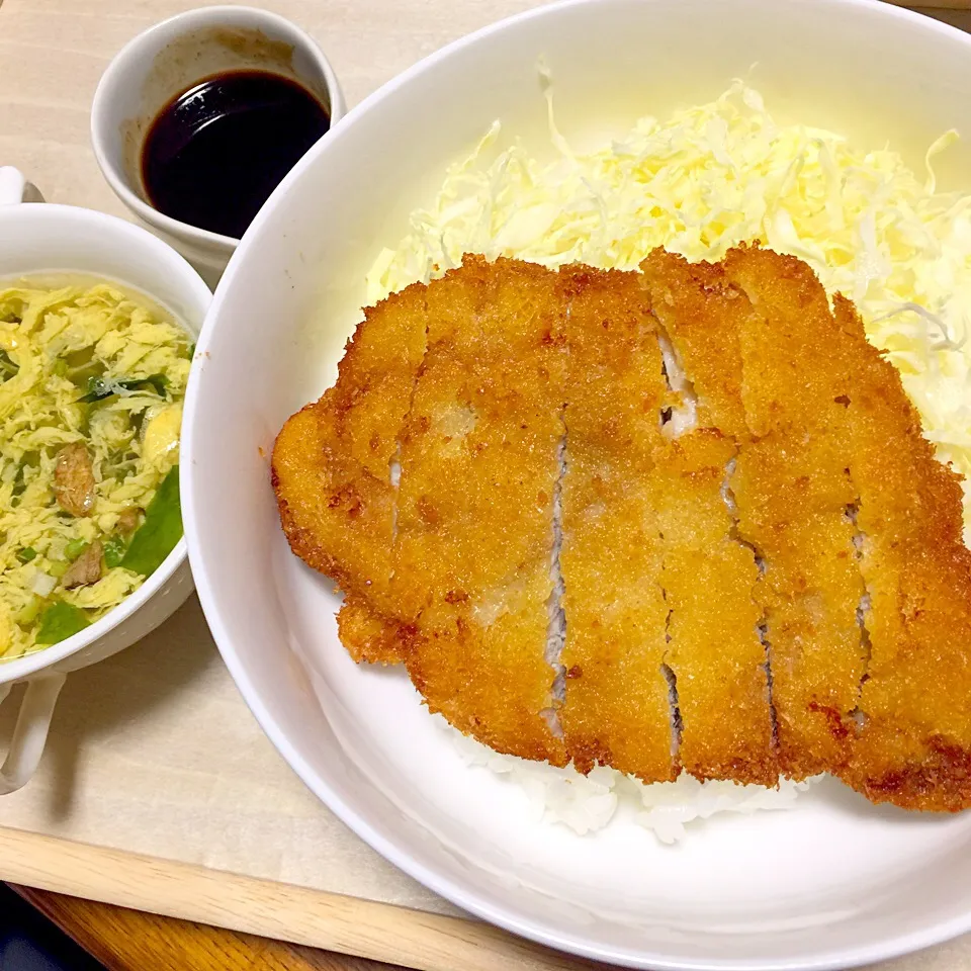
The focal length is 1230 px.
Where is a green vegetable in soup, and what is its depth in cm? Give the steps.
Pixel: (157, 528)
Edge pixels: (139, 572), (178, 466)
Size in pixels = √((178 - 139)² + (572 - 466)²) = 113 px
Actual size ≈ 3.0 cm
Depth = focal length × actual size / size in pixels = 1230 × 3.0 / 113 = 32.7 cm
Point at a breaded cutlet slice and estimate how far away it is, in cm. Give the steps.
Pixel: (799, 506)
Edge pixels: (779, 255), (823, 769)
Size in pixels = √((823 - 779)² + (769 - 255)²) = 516 px
Actual size ≈ 11.9 cm
Depth = focal length × actual size / size in pixels = 1230 × 11.9 / 516 = 28.4 cm
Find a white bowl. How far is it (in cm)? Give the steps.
Pixel: (178, 73)
Edge pixels: (117, 194), (265, 10)
Size in pixels = √((265 - 117)² + (194 - 10)²) = 236 px
Actual size ≈ 6.9 cm
Depth = focal length × actual size / size in pixels = 1230 × 6.9 / 236 = 36.0 cm
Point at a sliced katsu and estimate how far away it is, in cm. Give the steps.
Pixel: (612, 531)
Edge pixels: (604, 272), (620, 770)
Size in pixels = √((620 - 604)² + (770 - 272)²) = 498 px
Actual size ≈ 11.6 cm
Depth = focal length × actual size / size in pixels = 1230 × 11.6 / 498 = 28.7 cm
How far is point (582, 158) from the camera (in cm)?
35.6
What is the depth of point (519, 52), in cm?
33.5
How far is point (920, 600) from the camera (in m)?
0.28
